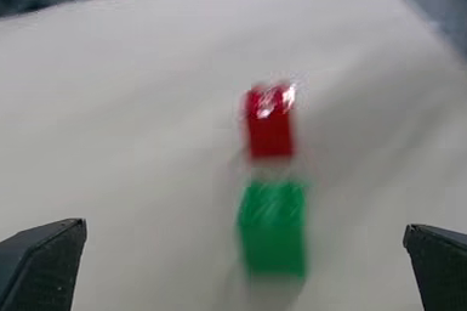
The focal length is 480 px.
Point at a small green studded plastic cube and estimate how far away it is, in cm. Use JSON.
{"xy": [269, 221], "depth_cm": 24.1}
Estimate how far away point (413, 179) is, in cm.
29.1
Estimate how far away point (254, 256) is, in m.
0.253
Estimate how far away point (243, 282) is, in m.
0.254
